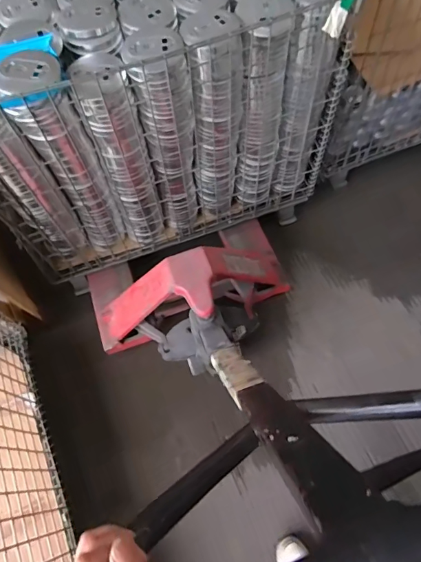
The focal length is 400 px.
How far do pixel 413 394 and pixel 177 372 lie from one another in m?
0.969

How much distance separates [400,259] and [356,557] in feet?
5.024

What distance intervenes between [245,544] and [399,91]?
1.548 m

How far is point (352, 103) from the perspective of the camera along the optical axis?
1.355 metres

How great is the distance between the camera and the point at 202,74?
925 mm

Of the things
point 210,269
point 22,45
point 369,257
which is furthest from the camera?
point 369,257

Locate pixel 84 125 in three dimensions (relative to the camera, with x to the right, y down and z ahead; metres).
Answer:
(-0.311, -0.385, 0.975)

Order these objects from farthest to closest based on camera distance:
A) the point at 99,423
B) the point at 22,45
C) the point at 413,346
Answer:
1. the point at 413,346
2. the point at 99,423
3. the point at 22,45

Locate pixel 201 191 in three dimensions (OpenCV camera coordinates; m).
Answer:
(-0.029, -0.314, 1.380)

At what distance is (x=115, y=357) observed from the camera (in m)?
1.354

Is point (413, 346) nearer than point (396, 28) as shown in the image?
No

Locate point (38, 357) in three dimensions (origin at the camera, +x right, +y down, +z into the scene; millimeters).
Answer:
(-562, 247, 1333)

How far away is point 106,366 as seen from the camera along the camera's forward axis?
1.336 meters

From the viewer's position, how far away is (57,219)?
1.210m

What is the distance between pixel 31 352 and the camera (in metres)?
1.343

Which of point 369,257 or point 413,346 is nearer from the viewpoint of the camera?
point 413,346

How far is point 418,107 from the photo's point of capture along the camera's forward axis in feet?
4.942

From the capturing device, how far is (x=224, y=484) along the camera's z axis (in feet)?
4.054

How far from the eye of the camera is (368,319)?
4.925 ft

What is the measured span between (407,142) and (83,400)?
1.553 m

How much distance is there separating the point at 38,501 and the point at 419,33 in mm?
1658

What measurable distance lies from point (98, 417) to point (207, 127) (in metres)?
0.921

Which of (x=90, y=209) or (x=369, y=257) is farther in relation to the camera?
(x=369, y=257)
